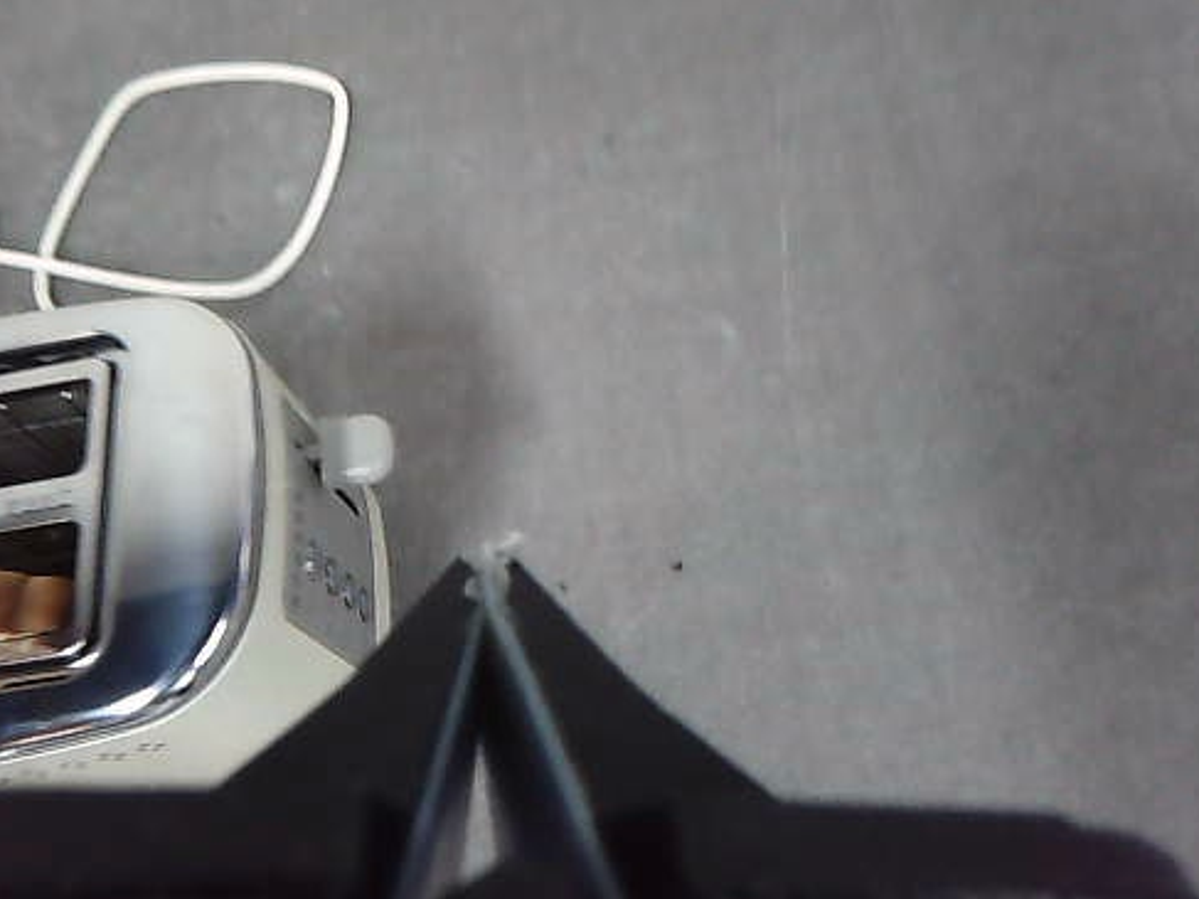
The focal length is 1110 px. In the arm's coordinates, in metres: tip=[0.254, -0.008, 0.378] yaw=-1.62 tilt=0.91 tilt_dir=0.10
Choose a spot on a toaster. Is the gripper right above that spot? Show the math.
Toaster: pixel (60, 548)
Where the gripper would land: (668, 880)
Offset right in the image ≈ -0.183 m
Offset up in the image ≈ 0.085 m
Image right, in the arm's axes = (cos(yaw), sin(yaw)) = (cos(-1.62), sin(-1.62)) = (-0.049, -0.999)
Image up, in the arm's axes = (-sin(yaw), cos(yaw)) = (0.999, -0.049)
Move = offset right * image right + offset up * image up = -0.183 * (-0.049, -0.999) + 0.085 * (0.999, -0.049) = (0.094, 0.179) m
Goal = tip + move = (0.254, -0.008) + (0.094, 0.179) = (0.348, 0.171) m
Length of the move = sqrt(0.094^2 + 0.179^2) = 0.202 m
Lined up (within 0.02 m)? 0.202 >= 0.02, so no
